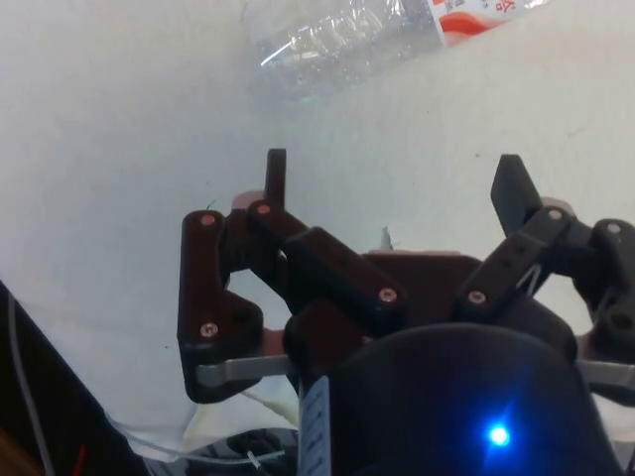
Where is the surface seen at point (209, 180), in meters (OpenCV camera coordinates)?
(-0.090, -0.056, 0.498)

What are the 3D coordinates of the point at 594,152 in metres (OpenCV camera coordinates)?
(0.214, -0.075, 0.474)

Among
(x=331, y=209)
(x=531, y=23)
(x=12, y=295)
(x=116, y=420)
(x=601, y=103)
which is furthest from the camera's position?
(x=116, y=420)

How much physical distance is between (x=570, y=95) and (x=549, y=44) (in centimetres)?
4.6

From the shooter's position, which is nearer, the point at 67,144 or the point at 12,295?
the point at 67,144

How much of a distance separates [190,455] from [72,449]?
1.206 feet

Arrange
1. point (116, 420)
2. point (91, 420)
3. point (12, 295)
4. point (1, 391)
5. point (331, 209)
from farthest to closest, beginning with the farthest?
point (91, 420) → point (1, 391) → point (116, 420) → point (12, 295) → point (331, 209)

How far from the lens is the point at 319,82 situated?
43.6 centimetres

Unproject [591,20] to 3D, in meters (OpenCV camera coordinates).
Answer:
(0.180, -0.151, 0.402)

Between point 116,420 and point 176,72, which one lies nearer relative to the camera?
point 176,72

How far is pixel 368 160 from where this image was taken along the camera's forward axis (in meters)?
0.482

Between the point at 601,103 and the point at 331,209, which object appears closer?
the point at 601,103

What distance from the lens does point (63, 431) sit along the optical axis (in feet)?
3.290

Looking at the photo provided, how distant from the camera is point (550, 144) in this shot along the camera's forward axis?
0.470 metres

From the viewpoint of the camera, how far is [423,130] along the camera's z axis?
462 millimetres

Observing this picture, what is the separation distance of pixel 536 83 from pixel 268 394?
0.443m

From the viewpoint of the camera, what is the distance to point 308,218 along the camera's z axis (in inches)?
20.66

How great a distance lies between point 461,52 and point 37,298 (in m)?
0.459

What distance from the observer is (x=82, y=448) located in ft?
3.435

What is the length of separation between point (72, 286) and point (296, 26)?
342 millimetres

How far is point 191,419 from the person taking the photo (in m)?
0.736

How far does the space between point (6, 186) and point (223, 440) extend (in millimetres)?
411

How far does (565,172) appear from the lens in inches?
19.17
